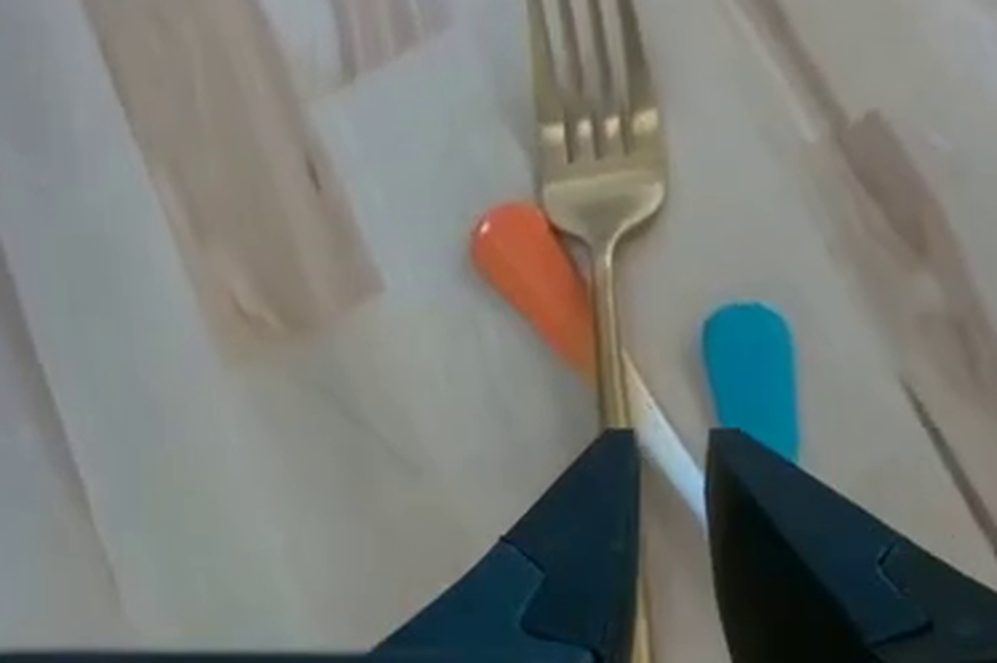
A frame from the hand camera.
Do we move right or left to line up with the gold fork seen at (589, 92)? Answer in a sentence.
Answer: Relative to the end effector, the gold fork seen at (589, 92) falls on the left.
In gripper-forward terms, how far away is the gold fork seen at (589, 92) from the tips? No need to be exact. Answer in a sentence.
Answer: For the fingertips to be even with the gold fork seen at (589, 92), the arm must advance 0.10 meters.
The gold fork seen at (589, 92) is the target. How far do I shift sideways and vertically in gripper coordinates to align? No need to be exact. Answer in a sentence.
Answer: In the gripper's own frame, pointing the fingers straight at the gold fork seen at (589, 92) calls for a shift of 0.01 meters to the left and 0.04 meters up.
